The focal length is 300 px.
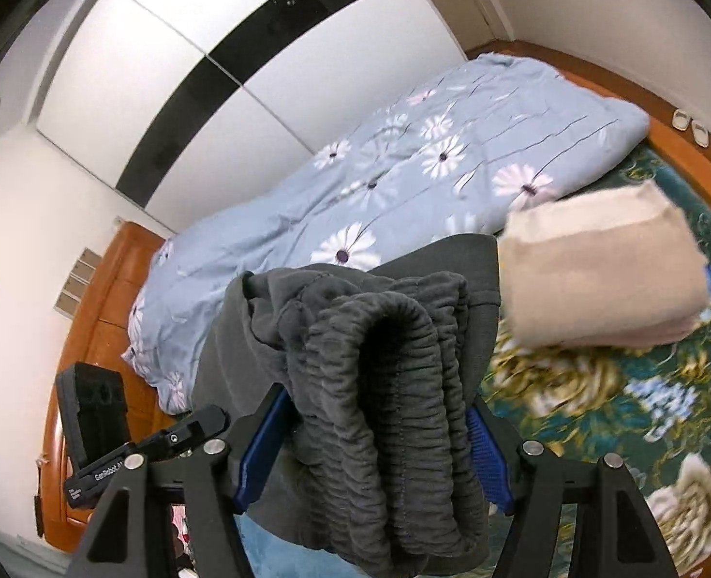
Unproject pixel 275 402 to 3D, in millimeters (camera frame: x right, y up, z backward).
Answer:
(-33, -45, -110)

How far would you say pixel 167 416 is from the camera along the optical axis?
111.2 cm

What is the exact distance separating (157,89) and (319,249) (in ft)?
5.01

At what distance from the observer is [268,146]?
1.60 metres

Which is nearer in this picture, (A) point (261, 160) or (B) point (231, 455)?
(B) point (231, 455)

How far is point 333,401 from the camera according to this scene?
9.7 centimetres

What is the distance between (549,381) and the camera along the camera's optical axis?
1.325 ft

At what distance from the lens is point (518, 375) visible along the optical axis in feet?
1.47

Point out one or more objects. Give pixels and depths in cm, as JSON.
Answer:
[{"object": "folded beige garment", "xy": [601, 276], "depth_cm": 28.3}, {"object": "gathered elastic waistband", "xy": [389, 403], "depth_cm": 10.8}, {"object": "bed", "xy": [534, 149], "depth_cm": 55.5}]

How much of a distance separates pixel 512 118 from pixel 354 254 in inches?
23.64

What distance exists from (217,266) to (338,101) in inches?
44.17

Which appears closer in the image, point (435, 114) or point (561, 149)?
point (561, 149)

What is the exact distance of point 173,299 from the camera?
41.19 inches

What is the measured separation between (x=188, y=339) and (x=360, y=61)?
1.60 m

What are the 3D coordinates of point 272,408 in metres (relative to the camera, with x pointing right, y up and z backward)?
(-0.033, -0.046, -0.106)

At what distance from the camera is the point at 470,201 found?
61.3 centimetres

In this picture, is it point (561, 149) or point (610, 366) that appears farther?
point (561, 149)

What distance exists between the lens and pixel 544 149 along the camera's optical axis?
1.756 ft
